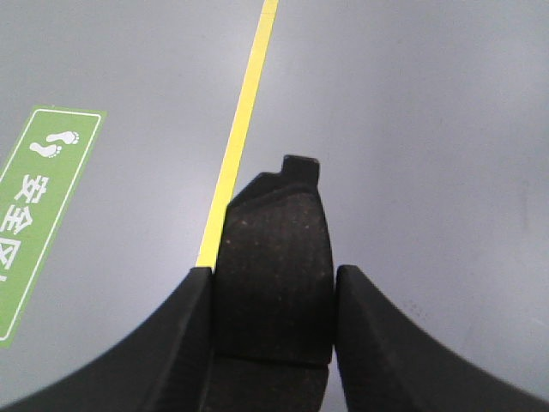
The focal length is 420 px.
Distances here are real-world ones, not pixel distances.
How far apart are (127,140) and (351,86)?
0.760 metres

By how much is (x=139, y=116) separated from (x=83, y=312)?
25.87 inches

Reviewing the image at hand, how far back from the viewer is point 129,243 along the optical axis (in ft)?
4.086

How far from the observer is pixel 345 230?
1.173 meters

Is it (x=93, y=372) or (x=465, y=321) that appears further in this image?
(x=465, y=321)

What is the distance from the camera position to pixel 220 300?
0.379 ft

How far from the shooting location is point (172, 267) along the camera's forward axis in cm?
119.4

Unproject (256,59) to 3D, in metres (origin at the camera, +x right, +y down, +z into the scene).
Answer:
(-0.056, -0.462, 1.484)

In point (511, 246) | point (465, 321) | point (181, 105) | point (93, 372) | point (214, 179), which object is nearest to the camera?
point (93, 372)

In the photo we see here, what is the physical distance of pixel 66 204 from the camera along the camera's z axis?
1.334 meters

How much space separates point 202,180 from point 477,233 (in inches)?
31.01

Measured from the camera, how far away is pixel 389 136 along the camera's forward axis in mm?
1290

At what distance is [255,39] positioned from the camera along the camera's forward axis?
1524mm

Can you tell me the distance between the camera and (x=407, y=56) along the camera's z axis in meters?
1.407

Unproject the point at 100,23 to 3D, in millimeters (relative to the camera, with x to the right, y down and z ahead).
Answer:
(-690, -675, 1714)

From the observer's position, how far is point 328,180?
3.911 feet

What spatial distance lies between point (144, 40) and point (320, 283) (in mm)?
1691

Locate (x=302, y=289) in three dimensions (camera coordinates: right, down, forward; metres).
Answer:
(0.008, 0.027, 0.117)

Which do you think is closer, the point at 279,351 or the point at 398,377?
the point at 398,377

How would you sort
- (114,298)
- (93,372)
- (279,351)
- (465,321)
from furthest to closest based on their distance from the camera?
(114,298), (465,321), (279,351), (93,372)

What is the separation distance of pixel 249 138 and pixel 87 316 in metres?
0.697

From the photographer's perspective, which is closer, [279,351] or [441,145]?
[279,351]

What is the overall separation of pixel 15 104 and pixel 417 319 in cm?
155.4
